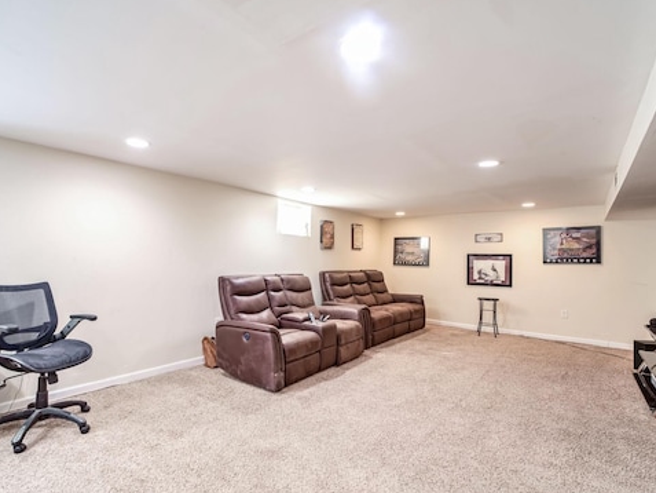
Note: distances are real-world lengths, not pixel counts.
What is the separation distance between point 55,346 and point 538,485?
314cm

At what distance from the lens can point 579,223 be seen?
587 centimetres

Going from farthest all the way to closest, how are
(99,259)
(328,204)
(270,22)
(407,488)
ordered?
(328,204)
(99,259)
(407,488)
(270,22)

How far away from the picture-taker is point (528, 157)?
3249 mm

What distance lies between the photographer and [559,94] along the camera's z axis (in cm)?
204

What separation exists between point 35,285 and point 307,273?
370 cm

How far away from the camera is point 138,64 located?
1552 millimetres

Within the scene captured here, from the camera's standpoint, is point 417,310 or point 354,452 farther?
point 417,310

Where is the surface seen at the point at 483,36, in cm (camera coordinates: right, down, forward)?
(61, -85, 149)

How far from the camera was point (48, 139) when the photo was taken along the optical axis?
2.50 metres

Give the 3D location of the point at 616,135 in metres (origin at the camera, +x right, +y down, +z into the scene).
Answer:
(1.99, -0.78, 2.72)

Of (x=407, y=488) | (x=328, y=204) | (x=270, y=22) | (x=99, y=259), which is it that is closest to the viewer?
(x=270, y=22)

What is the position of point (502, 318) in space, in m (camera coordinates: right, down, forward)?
(2.90, 1.22, 6.41)

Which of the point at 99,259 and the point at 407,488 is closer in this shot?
the point at 407,488

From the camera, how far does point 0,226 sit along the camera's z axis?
2.40 meters

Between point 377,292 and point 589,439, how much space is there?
397 centimetres

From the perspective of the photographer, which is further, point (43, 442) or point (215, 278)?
point (215, 278)

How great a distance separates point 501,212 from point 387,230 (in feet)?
6.90

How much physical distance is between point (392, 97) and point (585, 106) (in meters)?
1.12

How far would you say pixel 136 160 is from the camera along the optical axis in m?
3.12

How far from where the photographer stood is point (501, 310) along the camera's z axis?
641cm

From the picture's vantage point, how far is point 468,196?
5.11m

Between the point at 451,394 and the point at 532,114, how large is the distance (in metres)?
2.37
